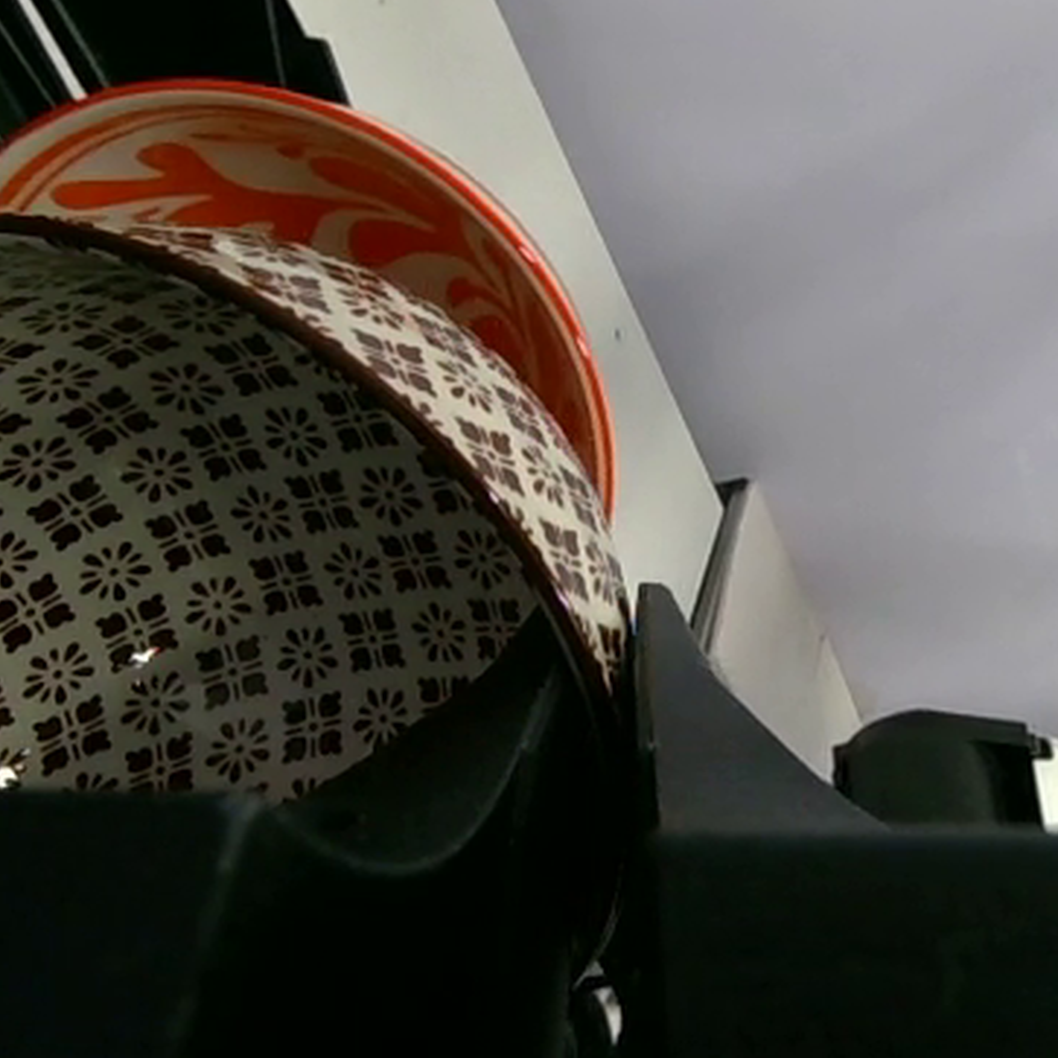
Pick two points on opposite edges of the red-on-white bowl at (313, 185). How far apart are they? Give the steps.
Actual size ≈ 8.6 cm
Edges: (55, 111), (601, 374)
Size in pixels = sqrt((601 - 55)^2 + (374 - 111)^2) = 606 px
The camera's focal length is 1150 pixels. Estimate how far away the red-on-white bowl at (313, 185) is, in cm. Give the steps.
Depth = focal length * actual size / size in pixels = 1150 * 8.6 / 606 = 16.3 cm
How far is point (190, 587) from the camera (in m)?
0.174
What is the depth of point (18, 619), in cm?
16.5
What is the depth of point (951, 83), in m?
0.600
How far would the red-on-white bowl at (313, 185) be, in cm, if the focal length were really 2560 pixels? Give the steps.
Depth = focal length * actual size / size in pixels = 2560 * 8.6 / 606 = 36.3 cm
